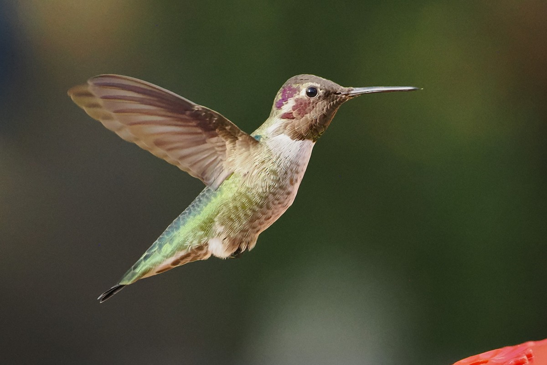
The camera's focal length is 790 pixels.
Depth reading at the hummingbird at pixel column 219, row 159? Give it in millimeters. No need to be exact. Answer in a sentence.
The hummingbird at pixel column 219, row 159 sits about 190 millimeters away.
